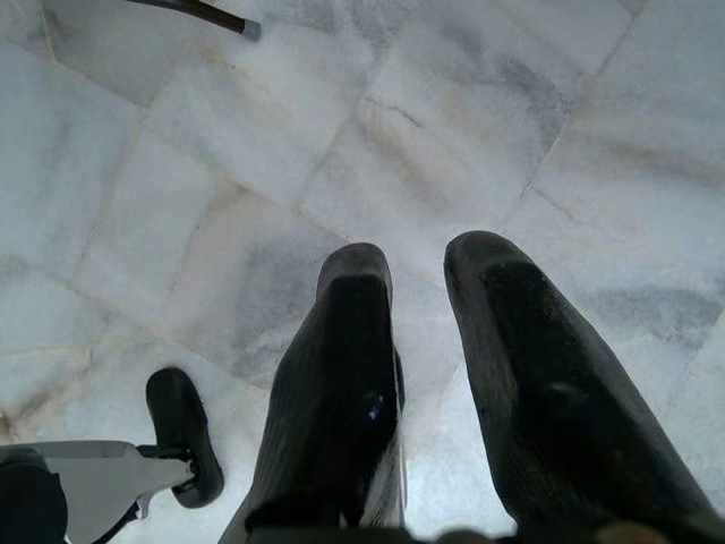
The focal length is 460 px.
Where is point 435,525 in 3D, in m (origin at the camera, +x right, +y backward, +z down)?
(0.100, -0.634, 0.354)

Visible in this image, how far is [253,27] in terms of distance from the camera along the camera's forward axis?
0.715 m

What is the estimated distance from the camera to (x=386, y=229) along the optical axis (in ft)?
2.176

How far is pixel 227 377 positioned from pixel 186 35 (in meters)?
0.533

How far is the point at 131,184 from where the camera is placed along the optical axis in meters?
0.693

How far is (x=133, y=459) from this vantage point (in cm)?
44.6

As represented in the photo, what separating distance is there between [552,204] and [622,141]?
14.1cm

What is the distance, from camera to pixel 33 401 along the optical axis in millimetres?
666

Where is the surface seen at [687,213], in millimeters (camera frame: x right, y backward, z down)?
(466, -659, -79)

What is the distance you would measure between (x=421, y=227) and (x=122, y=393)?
1.615ft

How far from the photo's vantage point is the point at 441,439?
64.1 cm

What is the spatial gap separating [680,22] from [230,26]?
67.8 centimetres

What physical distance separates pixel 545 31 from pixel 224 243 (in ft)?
1.903

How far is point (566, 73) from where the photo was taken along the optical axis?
69.3cm

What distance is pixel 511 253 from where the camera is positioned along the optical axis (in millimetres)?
82

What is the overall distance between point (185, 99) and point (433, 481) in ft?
2.217

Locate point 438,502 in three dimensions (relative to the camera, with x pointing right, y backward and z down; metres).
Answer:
(0.105, -0.635, 0.324)

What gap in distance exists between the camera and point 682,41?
2.265 feet
